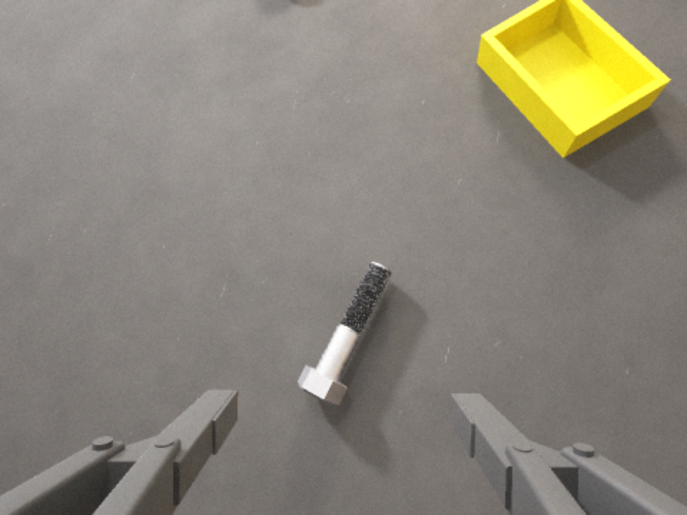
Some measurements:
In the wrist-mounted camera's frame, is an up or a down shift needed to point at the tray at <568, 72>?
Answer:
Up
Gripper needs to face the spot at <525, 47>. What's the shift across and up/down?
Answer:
6.5 in right, then 9.4 in up
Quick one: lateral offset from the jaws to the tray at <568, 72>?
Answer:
7.8 in right
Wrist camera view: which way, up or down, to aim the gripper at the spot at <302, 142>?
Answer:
Up
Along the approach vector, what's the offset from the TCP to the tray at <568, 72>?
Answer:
9.1 in
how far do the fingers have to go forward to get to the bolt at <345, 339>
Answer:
6.4 in
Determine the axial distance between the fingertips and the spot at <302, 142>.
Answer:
10.1 in
